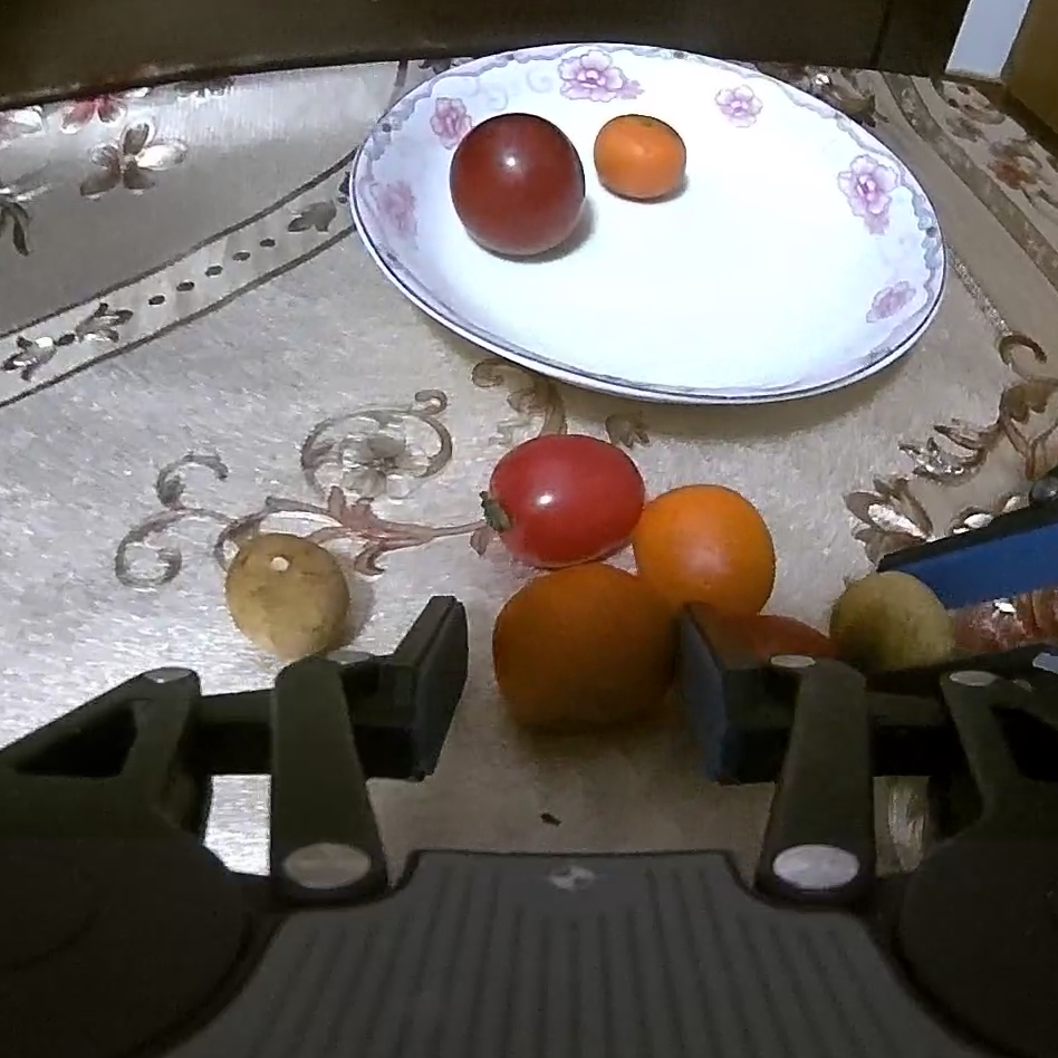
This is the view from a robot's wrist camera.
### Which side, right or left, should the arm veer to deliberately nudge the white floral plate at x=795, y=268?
right

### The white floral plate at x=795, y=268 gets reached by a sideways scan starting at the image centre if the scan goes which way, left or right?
right

